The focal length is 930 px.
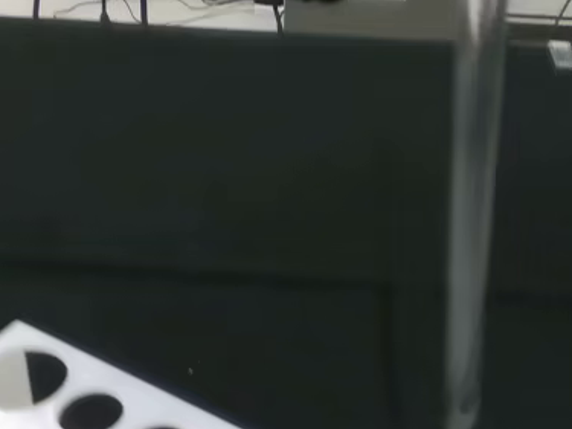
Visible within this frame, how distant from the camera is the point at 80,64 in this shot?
0.732 meters

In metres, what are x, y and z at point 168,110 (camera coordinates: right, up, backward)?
(-0.086, 0.076, -0.677)

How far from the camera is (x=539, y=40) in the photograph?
8.125 feet

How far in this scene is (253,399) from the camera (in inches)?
17.53

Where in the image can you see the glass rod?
(475, 170)

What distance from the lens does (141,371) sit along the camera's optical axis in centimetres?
45.7

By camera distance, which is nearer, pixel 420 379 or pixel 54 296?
pixel 420 379

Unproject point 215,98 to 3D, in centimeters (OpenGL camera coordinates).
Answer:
(-5.3, 8.7, -69.5)

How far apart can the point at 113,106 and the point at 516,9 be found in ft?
6.478

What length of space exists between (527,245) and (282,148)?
17.8 centimetres

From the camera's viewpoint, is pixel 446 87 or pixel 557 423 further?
pixel 446 87

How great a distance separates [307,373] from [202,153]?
216mm

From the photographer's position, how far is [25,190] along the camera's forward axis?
0.583m

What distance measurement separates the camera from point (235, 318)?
492mm

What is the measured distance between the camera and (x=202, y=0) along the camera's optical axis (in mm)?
2785

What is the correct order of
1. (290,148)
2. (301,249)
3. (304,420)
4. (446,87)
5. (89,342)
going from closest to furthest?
(304,420), (89,342), (301,249), (290,148), (446,87)

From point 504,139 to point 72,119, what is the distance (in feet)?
1.007

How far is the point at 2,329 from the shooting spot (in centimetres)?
47.7
